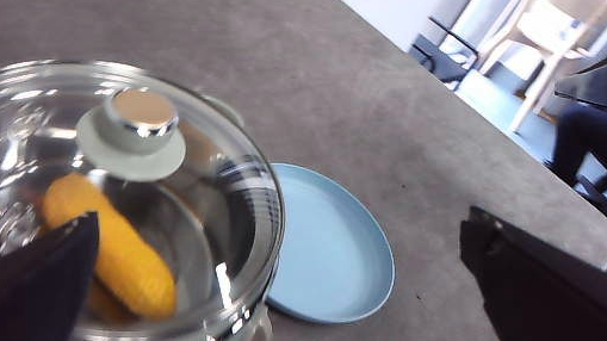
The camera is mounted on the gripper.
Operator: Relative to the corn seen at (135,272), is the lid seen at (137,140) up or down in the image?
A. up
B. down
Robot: A.
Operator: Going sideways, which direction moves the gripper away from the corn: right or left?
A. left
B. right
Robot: B.
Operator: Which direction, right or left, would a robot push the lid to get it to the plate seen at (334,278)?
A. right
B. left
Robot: A.
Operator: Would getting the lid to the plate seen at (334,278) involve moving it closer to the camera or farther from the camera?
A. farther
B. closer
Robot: A.
